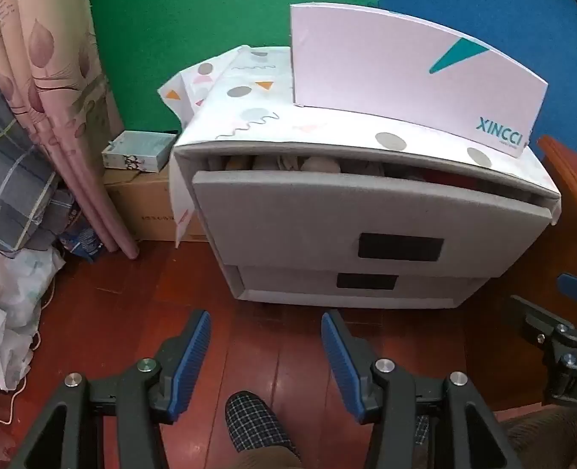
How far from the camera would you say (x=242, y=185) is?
0.742ft

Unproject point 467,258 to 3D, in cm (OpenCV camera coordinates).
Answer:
(23.7, 2.9, 28.6)

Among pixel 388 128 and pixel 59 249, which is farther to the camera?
pixel 59 249

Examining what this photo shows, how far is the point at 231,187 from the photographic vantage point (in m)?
0.229

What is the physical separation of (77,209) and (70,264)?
26.7 cm

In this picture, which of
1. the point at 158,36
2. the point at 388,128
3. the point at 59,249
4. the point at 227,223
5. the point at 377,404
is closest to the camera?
the point at 377,404

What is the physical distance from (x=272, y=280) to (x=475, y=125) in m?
0.384

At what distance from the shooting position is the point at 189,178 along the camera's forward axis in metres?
0.261

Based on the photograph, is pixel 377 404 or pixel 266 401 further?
pixel 266 401

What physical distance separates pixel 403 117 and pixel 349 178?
0.103m

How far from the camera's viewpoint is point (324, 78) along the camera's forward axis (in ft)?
0.745

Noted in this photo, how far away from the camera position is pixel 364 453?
15.16 inches

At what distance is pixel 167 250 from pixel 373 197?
0.634 m

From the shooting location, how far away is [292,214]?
0.250 meters

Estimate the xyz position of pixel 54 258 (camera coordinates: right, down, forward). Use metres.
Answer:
(-0.723, 0.070, 0.567)

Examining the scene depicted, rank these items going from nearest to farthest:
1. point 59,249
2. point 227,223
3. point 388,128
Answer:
1. point 388,128
2. point 227,223
3. point 59,249

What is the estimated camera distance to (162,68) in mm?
493

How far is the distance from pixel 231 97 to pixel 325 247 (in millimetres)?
209

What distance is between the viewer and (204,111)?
0.862ft

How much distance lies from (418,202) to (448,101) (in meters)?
0.118

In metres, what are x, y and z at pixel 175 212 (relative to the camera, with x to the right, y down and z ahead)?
(-0.150, -0.031, 0.324)

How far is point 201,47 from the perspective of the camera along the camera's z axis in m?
0.467

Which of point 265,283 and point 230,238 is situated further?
point 265,283
